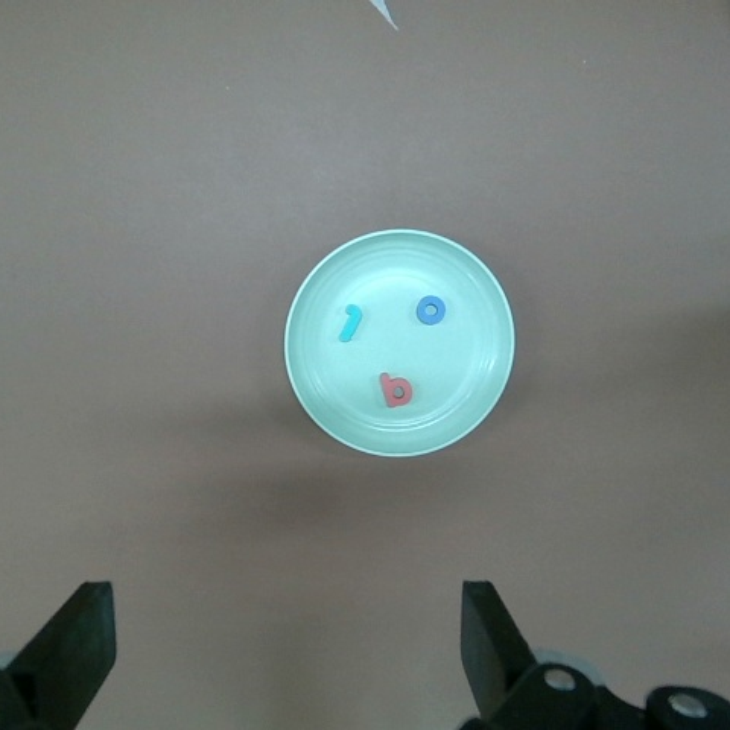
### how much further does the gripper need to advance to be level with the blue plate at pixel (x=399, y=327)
about 366 mm

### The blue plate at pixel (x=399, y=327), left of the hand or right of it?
right

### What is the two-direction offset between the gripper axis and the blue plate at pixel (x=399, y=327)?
73 mm to the right and 69 mm up

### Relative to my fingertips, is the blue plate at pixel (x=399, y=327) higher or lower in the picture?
higher

